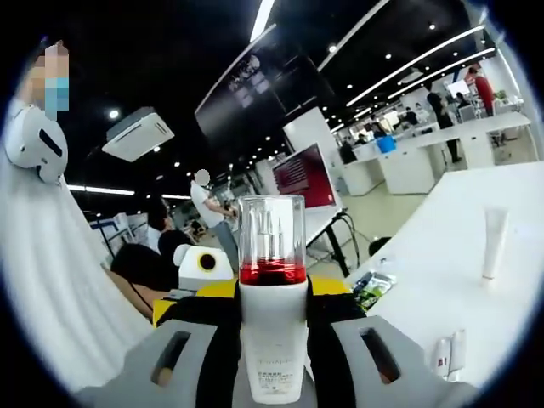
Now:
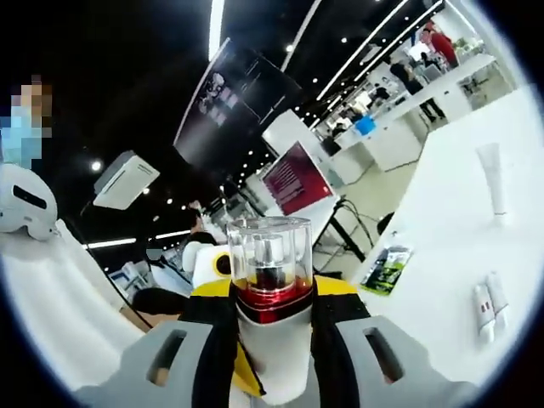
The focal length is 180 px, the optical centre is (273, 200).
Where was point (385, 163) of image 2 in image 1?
[395, 187]
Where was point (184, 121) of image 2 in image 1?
[210, 94]
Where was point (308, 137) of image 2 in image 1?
[327, 140]
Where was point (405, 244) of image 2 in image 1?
[390, 274]
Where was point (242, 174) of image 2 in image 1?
[254, 157]
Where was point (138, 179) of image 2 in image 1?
[151, 136]
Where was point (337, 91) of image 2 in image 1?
[368, 102]
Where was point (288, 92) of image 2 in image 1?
[320, 93]
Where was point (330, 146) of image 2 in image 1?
[346, 154]
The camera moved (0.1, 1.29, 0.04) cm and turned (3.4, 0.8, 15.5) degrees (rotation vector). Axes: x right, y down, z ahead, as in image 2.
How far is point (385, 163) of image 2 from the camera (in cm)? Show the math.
Match in image 1: (395, 187)
Lens distortion: too large to triangulate
Depth ≈ 256.2 cm
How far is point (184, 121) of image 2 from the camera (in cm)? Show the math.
Match in image 1: (210, 94)
Lens distortion: too large to triangulate
Depth ≈ 69.2 cm
